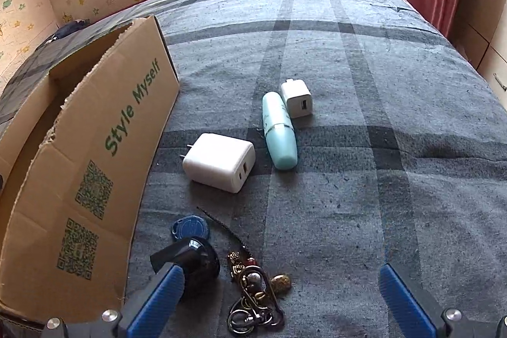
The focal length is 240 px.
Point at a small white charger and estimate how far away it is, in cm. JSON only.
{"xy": [221, 162], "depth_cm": 17.9}
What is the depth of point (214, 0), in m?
0.471
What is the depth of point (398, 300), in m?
0.088
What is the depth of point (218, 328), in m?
0.138
